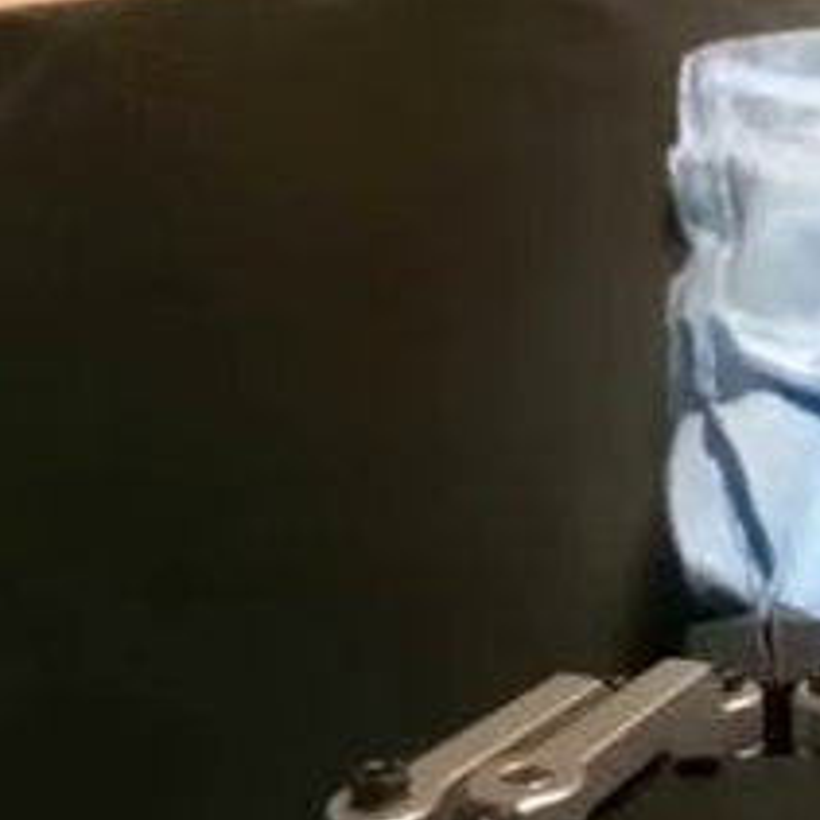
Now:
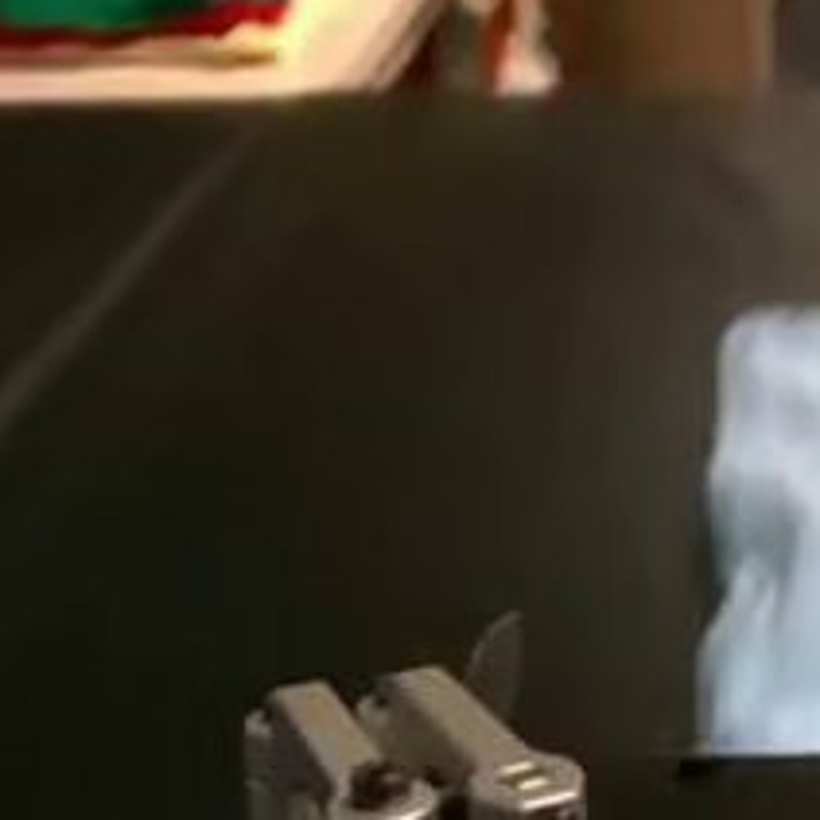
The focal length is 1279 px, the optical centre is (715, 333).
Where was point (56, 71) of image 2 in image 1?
out of view
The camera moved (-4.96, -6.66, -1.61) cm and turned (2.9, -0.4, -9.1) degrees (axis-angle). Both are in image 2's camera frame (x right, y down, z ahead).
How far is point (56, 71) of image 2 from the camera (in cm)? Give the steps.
In image 1: out of view, so can't triangulate
Estimated depth: about 66.7 cm
